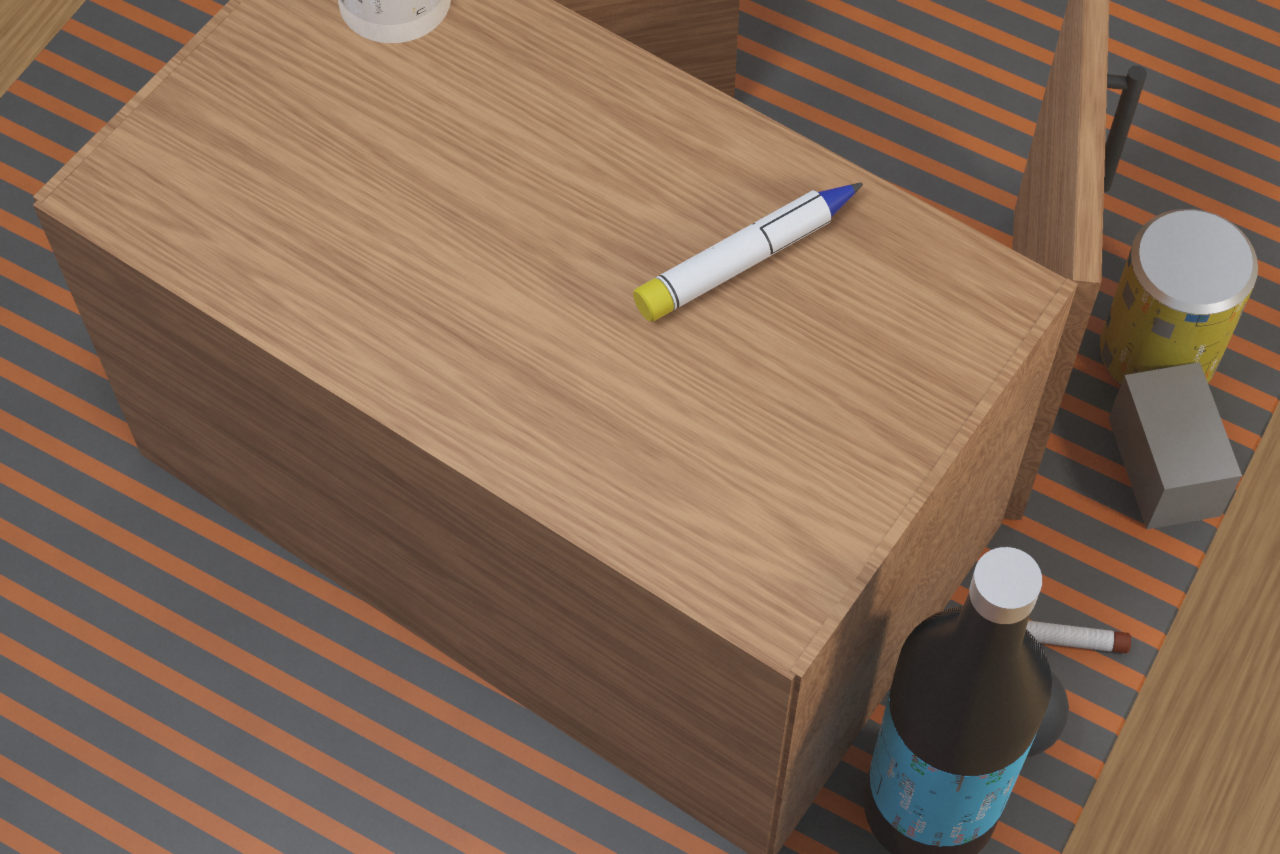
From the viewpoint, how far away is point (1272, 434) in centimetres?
216.8

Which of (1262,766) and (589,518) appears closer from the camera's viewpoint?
(589,518)

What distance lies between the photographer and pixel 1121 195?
1.427 metres

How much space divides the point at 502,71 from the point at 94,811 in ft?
1.559

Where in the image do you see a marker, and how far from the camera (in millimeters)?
[740,251], 1065 millimeters

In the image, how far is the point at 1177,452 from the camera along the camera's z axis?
1.274 metres

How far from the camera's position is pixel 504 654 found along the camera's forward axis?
47.28 inches

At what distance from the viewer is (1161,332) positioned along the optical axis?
1283 mm

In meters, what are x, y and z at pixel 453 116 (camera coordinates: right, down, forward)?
(-0.097, -0.161, 1.127)

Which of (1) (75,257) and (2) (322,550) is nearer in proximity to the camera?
(1) (75,257)

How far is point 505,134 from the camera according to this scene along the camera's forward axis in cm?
112.2

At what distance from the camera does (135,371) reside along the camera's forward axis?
47.71 inches

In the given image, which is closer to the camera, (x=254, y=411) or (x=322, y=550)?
(x=254, y=411)

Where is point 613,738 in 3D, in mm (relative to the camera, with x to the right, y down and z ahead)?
(-15, 172, 1198)

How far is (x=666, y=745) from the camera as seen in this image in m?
1.152

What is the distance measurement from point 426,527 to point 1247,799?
113.1cm

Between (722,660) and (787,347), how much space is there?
0.524 ft

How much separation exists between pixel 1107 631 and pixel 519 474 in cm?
41.8
